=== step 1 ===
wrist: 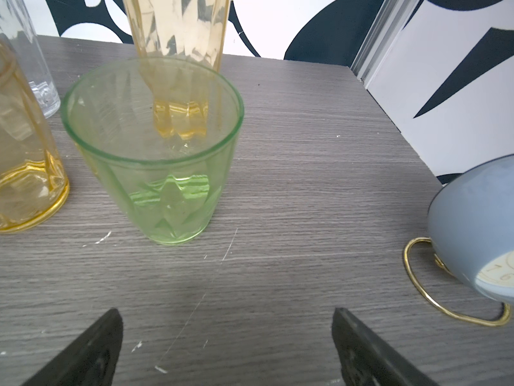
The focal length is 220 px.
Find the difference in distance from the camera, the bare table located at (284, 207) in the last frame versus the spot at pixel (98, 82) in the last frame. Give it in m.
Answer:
0.094
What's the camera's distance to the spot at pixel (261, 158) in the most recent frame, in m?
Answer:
0.228
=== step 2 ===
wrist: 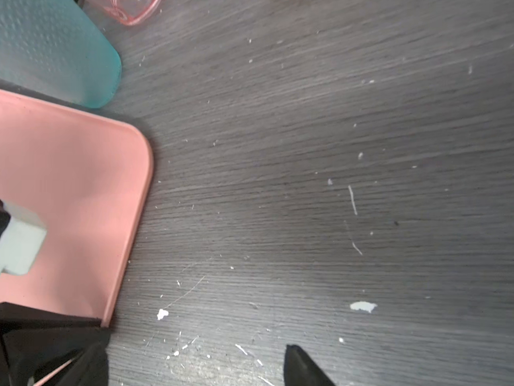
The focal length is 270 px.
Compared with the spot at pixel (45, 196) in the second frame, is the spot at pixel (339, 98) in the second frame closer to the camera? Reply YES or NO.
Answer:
YES
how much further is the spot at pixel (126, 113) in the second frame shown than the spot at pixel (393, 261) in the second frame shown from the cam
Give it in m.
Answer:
0.056
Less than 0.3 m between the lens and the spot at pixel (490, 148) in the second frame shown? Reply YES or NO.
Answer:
YES
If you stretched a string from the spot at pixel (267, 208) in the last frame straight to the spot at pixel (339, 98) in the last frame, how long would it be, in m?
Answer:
0.075
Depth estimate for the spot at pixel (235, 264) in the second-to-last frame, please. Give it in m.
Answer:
0.156
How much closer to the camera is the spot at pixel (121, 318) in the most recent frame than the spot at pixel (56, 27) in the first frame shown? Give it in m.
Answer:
0.107
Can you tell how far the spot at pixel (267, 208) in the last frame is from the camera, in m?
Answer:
0.183
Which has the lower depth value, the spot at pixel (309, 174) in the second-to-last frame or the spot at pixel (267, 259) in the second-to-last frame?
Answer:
spot at pixel (267, 259) in the second-to-last frame
